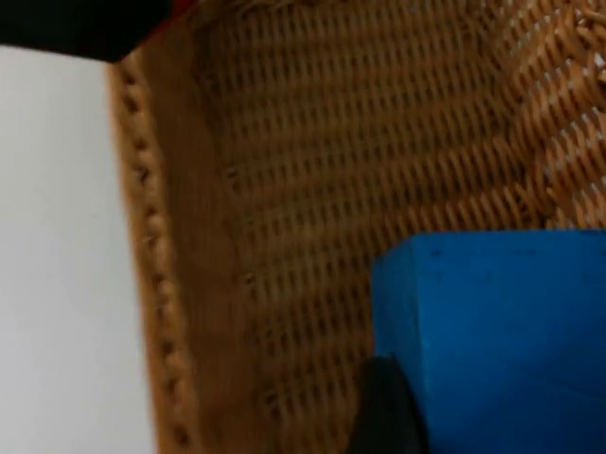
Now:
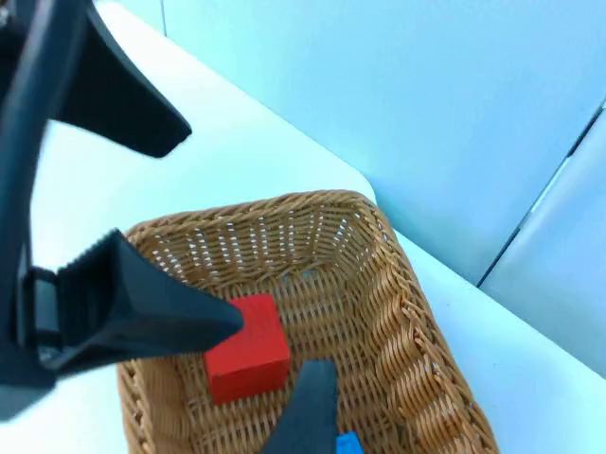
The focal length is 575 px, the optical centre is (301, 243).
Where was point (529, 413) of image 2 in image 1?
out of view
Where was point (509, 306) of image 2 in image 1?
out of view
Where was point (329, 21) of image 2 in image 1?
out of view
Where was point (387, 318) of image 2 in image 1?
[544, 48]
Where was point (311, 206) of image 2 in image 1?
out of view
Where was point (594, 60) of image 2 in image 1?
out of view
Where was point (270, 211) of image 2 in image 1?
out of view
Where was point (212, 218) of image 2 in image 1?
out of view
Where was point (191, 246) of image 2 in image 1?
out of view
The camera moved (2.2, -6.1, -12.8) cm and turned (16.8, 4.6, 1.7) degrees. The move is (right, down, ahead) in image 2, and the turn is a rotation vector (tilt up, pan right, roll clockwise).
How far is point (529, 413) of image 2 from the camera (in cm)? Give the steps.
Same point in image 1: out of view, so can't triangulate
Depth ≈ 41.2 cm
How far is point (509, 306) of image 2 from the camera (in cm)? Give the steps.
Same point in image 1: out of view, so can't triangulate
Depth ≈ 50.2 cm
